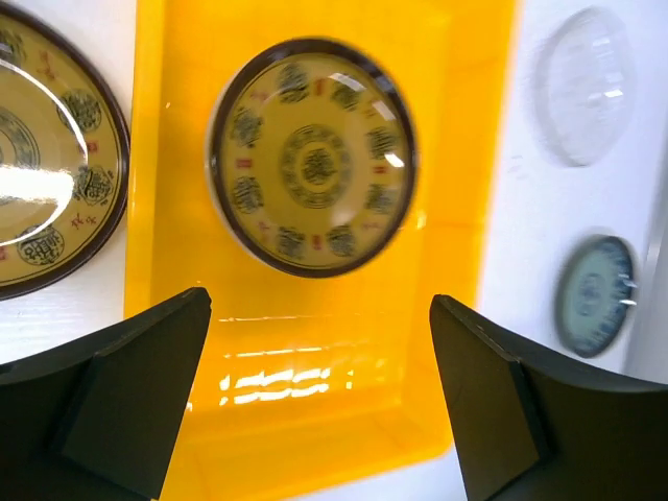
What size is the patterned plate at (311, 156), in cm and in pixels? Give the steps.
Real size ≈ 15.0 cm
Edge pixels: (261, 54), (365, 262)
Size in the image = sqrt((365 - 261)^2 + (262 - 54)^2) = 233 px
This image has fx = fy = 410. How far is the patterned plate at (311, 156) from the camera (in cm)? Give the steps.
Depth = focal length * real size / size in the image = 410 * 15.0 / 233 = 26.4 cm
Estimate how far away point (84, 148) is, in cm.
23.0
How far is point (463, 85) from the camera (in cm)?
32.6
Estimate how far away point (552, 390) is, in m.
0.066
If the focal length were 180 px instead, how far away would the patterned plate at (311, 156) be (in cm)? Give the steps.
Depth = focal length * real size / size in the image = 180 * 15.0 / 233 = 11.6 cm
